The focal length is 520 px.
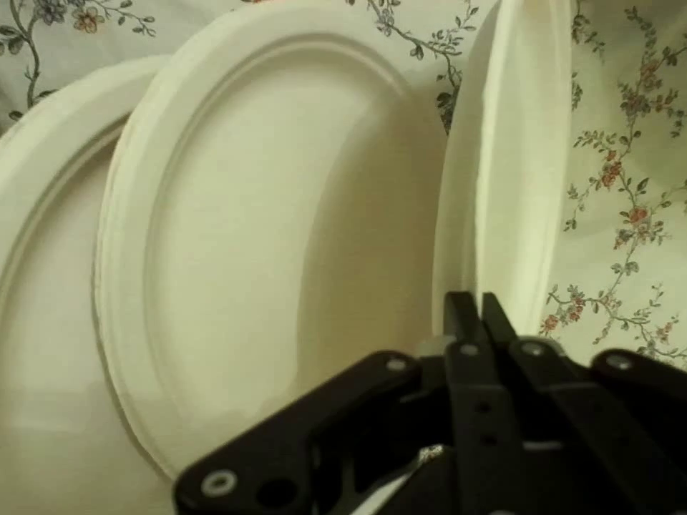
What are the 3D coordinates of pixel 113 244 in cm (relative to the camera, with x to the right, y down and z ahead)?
(-8.2, -0.4, 19.4)

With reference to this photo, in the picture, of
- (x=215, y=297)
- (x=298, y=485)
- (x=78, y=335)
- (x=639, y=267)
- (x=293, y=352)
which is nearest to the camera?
(x=298, y=485)

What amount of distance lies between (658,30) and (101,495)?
1.559 ft

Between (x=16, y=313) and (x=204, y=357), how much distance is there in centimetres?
7.7

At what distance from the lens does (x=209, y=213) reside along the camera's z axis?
0.236 meters

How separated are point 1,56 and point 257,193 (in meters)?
0.140

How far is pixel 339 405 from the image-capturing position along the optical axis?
105mm

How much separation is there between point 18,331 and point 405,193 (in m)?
0.227

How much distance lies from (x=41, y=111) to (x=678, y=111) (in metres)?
0.456

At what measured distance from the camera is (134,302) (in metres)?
0.204

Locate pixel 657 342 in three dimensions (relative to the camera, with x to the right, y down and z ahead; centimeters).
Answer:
(30.1, 8.2, 48.4)

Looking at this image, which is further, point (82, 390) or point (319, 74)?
point (319, 74)

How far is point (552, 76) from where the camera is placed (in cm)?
20.9

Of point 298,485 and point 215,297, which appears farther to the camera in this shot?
point 215,297

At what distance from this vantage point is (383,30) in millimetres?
318

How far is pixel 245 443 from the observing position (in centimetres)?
9.6

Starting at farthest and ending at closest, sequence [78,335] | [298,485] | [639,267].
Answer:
[639,267] > [78,335] > [298,485]

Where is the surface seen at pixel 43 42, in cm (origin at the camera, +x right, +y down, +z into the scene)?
(-14.5, -10.5, 26.8)

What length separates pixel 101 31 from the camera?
0.269 meters

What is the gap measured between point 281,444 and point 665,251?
473 millimetres

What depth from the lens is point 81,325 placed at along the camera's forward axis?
0.202 metres

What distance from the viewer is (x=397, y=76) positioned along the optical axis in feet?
1.012

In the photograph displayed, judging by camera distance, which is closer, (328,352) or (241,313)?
(241,313)
